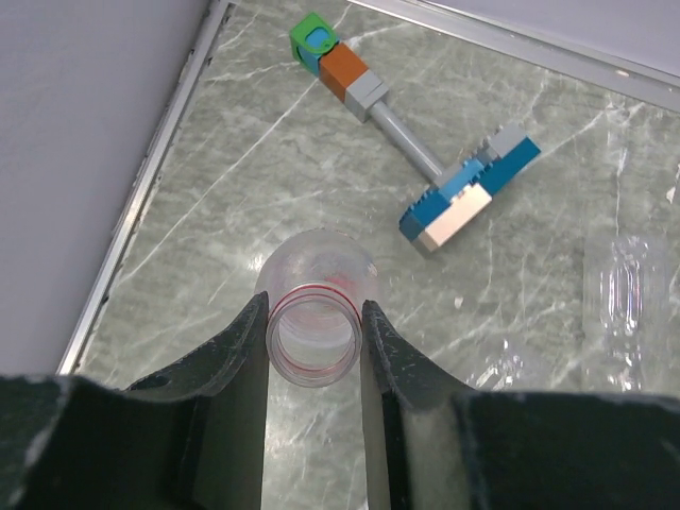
(1) Say whether the surface at (x=77, y=402) sits closer to the lens than the surface at (x=202, y=286) does. Reply YES or NO.
Solution: YES
(2) Say whether the surface at (x=174, y=177) sits closer to the lens than the surface at (x=62, y=158) does. Reply YES or NO.
Solution: NO
(3) 240 millimetres: is the surface at (x=412, y=296) farther than that from the camera? Reply YES or NO.
Solution: YES
(4) depth of the surface at (x=641, y=291)
(Unit: millimetres)
Solution: around 414 millimetres
(5) Along the viewing direction, how far away is the surface at (x=410, y=27) in millimetres?
Solution: around 448 millimetres
(6) Tell me how far it is between the surface at (x=410, y=27) and the surface at (x=62, y=158). (Unit: millimetres)
Solution: around 365 millimetres
(7) Give me the direct distance from the surface at (x=412, y=296) to the surface at (x=174, y=177). (Unit: millimetres)
Solution: around 269 millimetres
